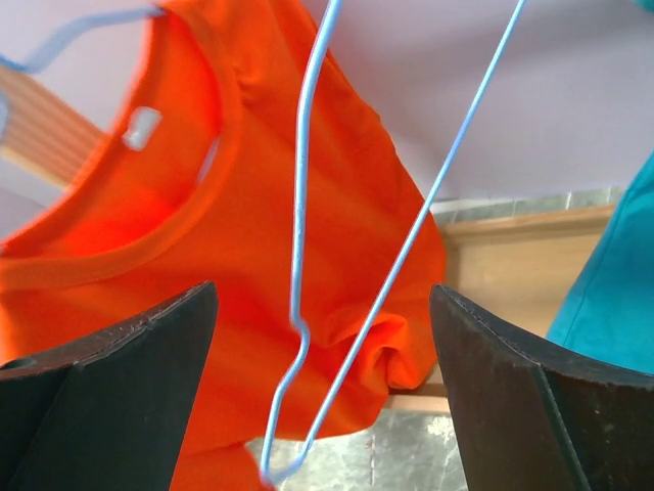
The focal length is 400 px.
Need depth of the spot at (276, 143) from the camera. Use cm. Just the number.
31.3
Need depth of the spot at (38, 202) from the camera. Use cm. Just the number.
70.2
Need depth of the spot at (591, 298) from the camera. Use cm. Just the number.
39.7
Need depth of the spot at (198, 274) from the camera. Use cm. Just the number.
25.5
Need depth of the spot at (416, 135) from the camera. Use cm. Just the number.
51.3
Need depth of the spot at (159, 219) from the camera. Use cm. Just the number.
24.8
